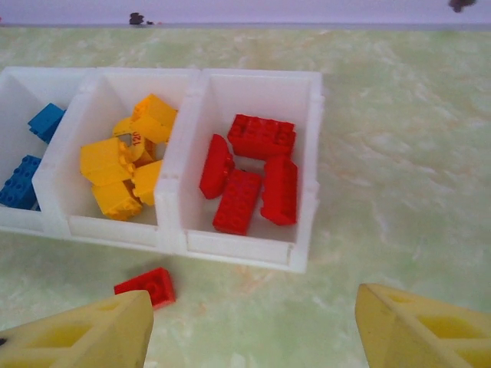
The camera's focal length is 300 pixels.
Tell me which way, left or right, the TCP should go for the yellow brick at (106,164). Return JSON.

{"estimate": "left"}

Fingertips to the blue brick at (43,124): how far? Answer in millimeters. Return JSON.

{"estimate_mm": 386}

